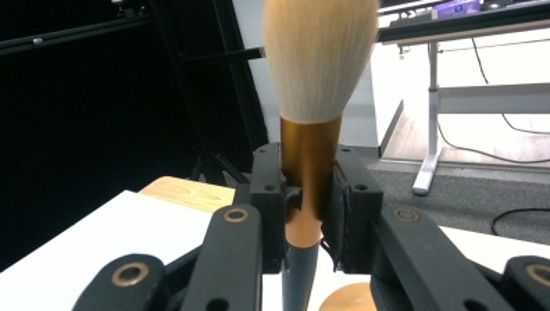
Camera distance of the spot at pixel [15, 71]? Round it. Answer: It's roughly 99 cm from the lens.
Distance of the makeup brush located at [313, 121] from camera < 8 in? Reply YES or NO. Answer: YES.
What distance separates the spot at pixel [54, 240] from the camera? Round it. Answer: I'd say 56 cm.
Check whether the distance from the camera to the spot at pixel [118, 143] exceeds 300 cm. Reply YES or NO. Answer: NO.
